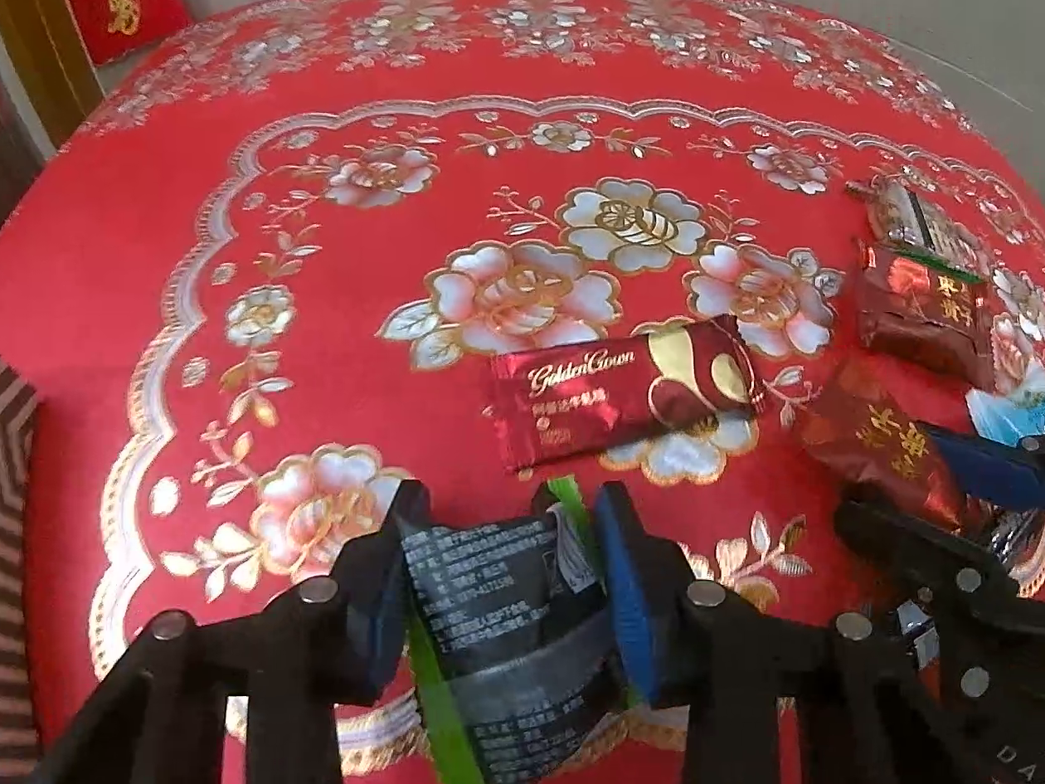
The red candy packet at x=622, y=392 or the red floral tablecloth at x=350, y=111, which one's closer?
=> The red candy packet is closer to the camera.
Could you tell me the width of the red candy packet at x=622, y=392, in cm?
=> About 3.1 cm.
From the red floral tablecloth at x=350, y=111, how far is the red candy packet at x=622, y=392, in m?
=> Straight line: 0.205 m.
